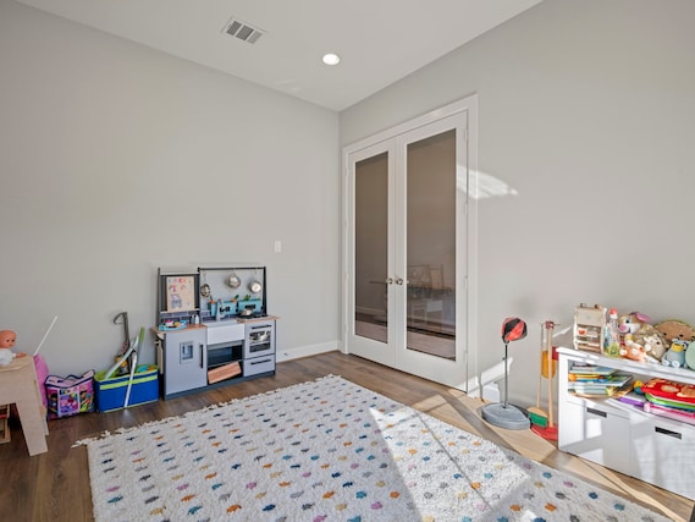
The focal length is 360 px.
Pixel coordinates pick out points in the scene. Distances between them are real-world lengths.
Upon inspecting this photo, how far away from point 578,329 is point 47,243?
3.67 m

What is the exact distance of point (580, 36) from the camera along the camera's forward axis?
238 cm

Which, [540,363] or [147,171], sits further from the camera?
[147,171]

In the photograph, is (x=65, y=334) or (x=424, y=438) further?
(x=65, y=334)

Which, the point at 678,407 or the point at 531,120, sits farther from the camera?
the point at 531,120

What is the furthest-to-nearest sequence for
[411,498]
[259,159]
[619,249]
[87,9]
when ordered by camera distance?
[259,159] → [87,9] → [619,249] → [411,498]

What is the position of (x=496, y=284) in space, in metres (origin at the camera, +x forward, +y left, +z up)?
(2.87, -1.17, -0.18)

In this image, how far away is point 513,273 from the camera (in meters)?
2.76

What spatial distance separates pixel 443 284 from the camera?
10.7ft

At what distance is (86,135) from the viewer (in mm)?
2808

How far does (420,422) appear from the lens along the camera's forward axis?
8.11 ft

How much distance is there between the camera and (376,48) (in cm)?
311

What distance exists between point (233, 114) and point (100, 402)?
275cm

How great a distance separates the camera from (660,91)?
206 cm

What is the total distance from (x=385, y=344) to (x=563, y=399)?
1902mm

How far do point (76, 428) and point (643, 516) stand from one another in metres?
3.17

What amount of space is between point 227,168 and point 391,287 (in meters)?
2.03

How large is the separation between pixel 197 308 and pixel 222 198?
108cm

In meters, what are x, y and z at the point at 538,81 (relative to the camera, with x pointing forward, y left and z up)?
(2.60, -1.35, 1.28)

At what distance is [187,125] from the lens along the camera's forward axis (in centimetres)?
331

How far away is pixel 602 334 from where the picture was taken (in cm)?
209

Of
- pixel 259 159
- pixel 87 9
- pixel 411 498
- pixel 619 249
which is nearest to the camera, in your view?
pixel 411 498

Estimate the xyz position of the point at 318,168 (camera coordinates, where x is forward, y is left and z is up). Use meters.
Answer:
(4.27, 0.35, 1.09)
